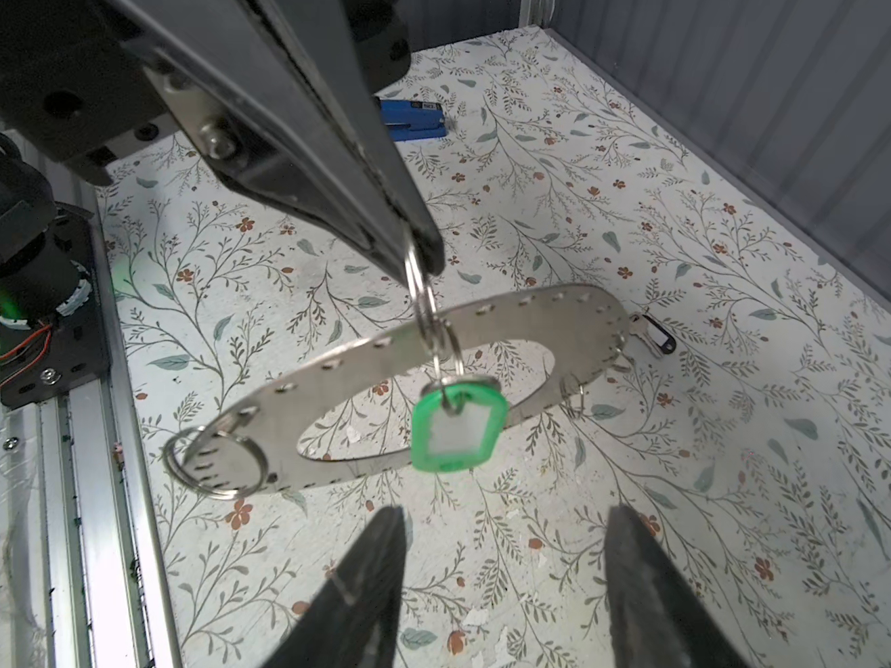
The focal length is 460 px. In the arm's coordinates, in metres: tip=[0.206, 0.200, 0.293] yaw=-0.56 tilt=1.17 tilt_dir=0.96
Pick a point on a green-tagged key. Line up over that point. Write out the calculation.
Green-tagged key: at (458, 431)
Where the gripper would land: (455, 637)
Offset right in the image ≈ -0.010 m
Offset up in the image ≈ 0.022 m
Image right, in the arm's axes = (cos(yaw), sin(yaw)) = (cos(-0.56), sin(-0.56)) = (0.847, -0.531)
Image up, in the arm's axes = (-sin(yaw), cos(yaw)) = (0.531, 0.847)
Move = offset right · image right + offset up · image up = -0.010 · (0.847, -0.531) + 0.022 · (0.531, 0.847) = (0.003, 0.024) m
Target = tip + move = (0.206, 0.200) + (0.003, 0.024) = (0.209, 0.224) m
Distance to move = √(0.003² + 0.024²) = 0.024 m
Lined up before moving (within 0.02 m)? 0.024 ≥ 0.02, so no
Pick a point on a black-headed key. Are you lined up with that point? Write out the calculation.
Black-headed key: at (655, 336)
Where the gripper would land: (455, 637)
Offset right in the image ≈ 0.190 m
Offset up in the image ≈ 0.232 m
Image right, in the arm's axes = (cos(yaw), sin(yaw)) = (cos(-0.56), sin(-0.56)) = (0.847, -0.531)
Image up, in the arm's axes = (-sin(yaw), cos(yaw)) = (0.531, 0.847)
Move = offset right · image right + offset up · image up = 0.190 · (0.847, -0.531) + 0.232 · (0.531, 0.847) = (0.284, 0.096) m
Target = tip + move = (0.206, 0.200) + (0.284, 0.096) = (0.490, 0.296) m
Distance to move = √(0.284² + 0.096²) = 0.300 m
Lined up (within 0.02 m)? 0.300 ≥ 0.02, so no
